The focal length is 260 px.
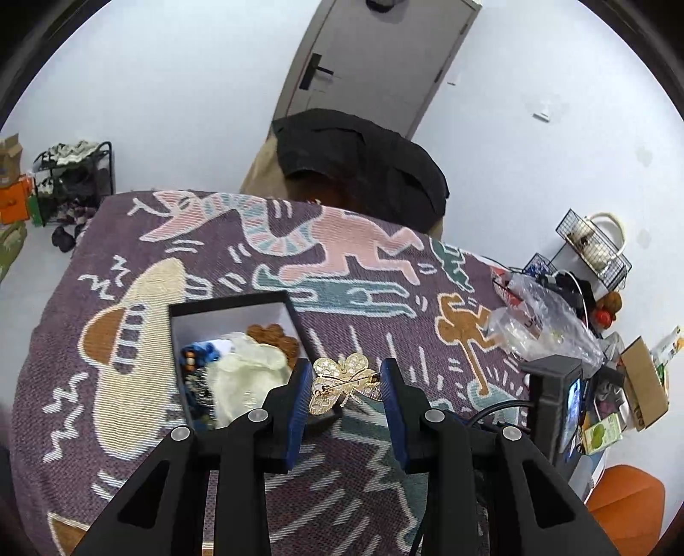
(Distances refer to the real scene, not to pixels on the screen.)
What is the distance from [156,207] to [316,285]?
26.7 centimetres

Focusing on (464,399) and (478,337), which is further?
(478,337)

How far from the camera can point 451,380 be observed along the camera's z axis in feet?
0.996

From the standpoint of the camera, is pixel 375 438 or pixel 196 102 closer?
pixel 375 438

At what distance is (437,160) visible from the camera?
50.74 inches

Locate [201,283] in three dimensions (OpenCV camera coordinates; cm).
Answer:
(-15.9, -1.5, 26.3)

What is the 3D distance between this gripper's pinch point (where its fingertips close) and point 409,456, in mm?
69

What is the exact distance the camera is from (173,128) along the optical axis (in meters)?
1.035

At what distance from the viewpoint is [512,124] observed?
816mm

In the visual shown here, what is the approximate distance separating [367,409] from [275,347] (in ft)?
0.364

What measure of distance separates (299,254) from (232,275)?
105mm

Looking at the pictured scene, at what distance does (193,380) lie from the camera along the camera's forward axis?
17.0cm

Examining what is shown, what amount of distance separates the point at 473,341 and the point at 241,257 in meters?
0.358

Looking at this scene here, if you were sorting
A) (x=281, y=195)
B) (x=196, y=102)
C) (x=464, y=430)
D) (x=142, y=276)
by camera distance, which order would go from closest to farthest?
(x=464, y=430)
(x=142, y=276)
(x=281, y=195)
(x=196, y=102)

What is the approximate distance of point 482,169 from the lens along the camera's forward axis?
1.020 m

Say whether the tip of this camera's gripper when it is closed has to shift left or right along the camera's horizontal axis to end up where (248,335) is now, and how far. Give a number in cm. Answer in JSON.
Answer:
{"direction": "left", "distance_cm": 7.6}

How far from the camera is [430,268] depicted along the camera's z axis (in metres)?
0.462

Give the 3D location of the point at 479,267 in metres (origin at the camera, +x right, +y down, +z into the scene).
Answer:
(0.309, -0.068, 0.543)

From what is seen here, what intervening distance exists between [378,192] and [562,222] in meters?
0.583

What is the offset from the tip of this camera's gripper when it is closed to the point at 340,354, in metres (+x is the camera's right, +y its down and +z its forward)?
(-0.003, 0.025, 0.142)

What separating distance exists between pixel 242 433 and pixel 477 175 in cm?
134.5

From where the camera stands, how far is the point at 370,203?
601 mm

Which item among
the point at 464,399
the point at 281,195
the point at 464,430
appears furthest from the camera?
the point at 281,195

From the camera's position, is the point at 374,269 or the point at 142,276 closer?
the point at 142,276

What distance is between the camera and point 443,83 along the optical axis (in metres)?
1.172

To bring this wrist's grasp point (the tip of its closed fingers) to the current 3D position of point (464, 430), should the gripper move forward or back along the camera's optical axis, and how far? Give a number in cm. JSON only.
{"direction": "back", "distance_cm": 6.3}

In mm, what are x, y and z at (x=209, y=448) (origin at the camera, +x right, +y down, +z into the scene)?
(-42, 48, 65)
